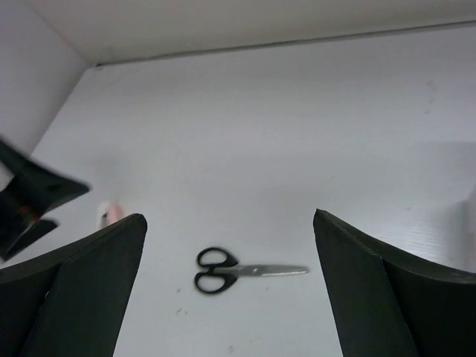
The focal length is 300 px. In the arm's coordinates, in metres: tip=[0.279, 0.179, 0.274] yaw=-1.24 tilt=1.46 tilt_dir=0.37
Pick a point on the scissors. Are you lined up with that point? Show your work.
Scissors: at (227, 271)
Spot straight below the gripper: (311, 305)
Offset right in the image ≈ -0.105 m
Offset up in the image ≈ 0.052 m
Image right, in the arm's axes = (cos(yaw), sin(yaw)) = (cos(-1.24), sin(-1.24)) = (0.325, -0.946)
Image up, in the arm's axes = (-sin(yaw), cos(yaw)) = (0.946, 0.325)
Move = offset right × image right + offset up × image up = -0.105 × (0.325, -0.946) + 0.052 × (0.946, 0.325) = (0.015, 0.116) m
New position = tip + move = (0.279, 0.179) + (0.015, 0.116) = (0.294, 0.295) m
Distance to move = √(0.015² + 0.116²) = 0.117 m
Lined up (within 0.02 m)? 0.117 ≥ 0.02, so no
